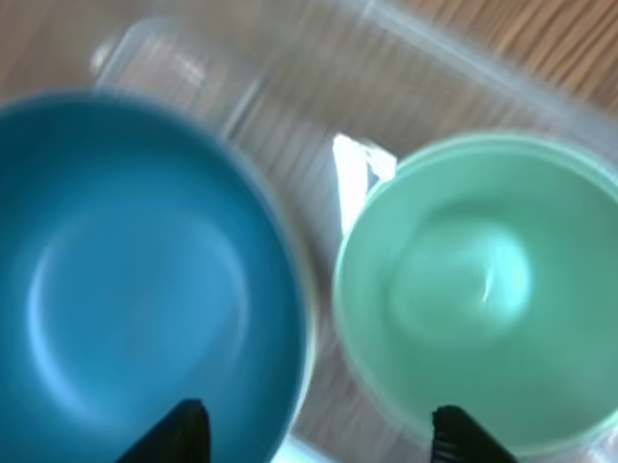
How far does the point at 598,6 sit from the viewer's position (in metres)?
0.27

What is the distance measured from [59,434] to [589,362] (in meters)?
0.22

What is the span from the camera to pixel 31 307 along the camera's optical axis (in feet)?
0.86

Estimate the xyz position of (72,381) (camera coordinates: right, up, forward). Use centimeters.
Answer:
(-11.0, -7.0, 26.3)

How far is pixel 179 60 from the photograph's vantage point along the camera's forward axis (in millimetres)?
302

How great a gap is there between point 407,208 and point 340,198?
12.0cm

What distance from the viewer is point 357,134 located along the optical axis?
28.5 centimetres

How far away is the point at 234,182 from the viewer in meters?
0.23

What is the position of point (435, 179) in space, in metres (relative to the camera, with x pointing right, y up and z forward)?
(0.035, 0.015, 0.154)

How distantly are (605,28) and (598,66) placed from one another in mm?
19

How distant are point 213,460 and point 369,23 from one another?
0.722ft

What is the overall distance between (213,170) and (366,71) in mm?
104

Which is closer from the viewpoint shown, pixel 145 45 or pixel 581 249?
pixel 581 249

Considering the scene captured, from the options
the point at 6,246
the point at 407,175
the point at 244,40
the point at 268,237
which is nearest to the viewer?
the point at 407,175

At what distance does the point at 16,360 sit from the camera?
255mm

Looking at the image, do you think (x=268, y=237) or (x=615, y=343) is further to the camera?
(x=268, y=237)

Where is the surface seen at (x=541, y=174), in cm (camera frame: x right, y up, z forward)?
(5.9, 1.5, 14.0)

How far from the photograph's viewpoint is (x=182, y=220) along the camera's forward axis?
0.26m

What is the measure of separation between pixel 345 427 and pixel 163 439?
8.51 inches

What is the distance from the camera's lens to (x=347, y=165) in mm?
286

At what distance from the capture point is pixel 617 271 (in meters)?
0.15

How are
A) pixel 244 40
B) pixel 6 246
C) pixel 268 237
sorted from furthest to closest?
pixel 244 40, pixel 6 246, pixel 268 237

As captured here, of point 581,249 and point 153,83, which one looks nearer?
point 581,249
